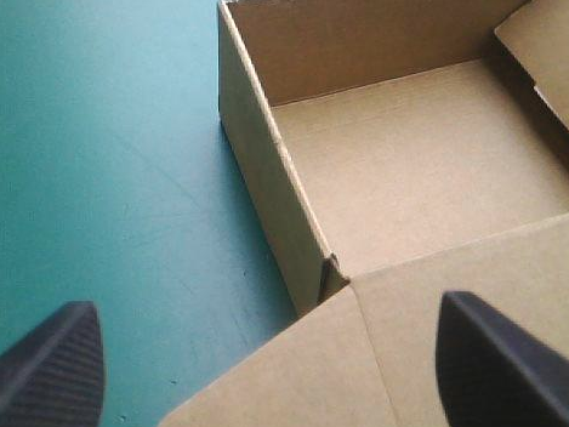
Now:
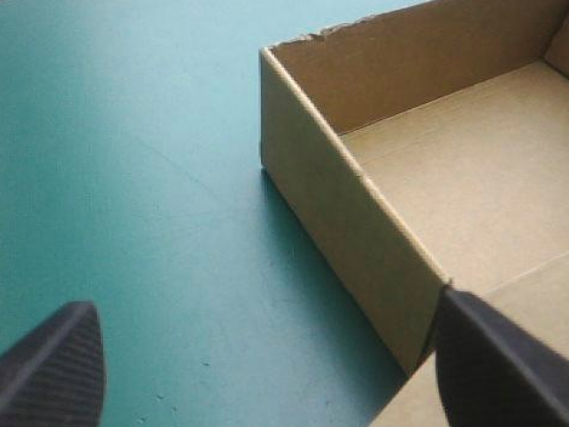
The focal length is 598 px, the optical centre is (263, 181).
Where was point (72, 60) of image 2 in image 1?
[39, 29]
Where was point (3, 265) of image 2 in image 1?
out of view
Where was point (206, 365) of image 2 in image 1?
[174, 382]
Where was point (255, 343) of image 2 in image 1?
[226, 360]
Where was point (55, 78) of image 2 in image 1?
[20, 49]
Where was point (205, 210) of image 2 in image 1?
[179, 208]
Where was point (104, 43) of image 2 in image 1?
[76, 11]
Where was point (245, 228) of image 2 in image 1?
[221, 231]
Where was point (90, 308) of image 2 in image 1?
on the gripper
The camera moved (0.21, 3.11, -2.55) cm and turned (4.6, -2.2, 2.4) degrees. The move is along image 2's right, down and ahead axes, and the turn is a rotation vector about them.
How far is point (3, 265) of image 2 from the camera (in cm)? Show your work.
In image 1: out of view, so can't triangulate
Depth ≈ 39.2 cm
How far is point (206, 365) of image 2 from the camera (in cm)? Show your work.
In image 1: (174, 382)
Lens distortion: small
Without the rotation = (174, 382) rotated by (-4.6, 2.2, -2.4) degrees = (205, 439)
Parallax in y = 439 − 365 = 74 px
Pixels from centre = 439 − 181 = 258 px
Depth = (focal length × move down − pixels from centre × move ahead) / parallax = (598 × 3.11 − 258 × (-2.55)) / 74 = (1859.78 − (-657.9)) / 74 = 2517.68 / 74 = 34.0 cm
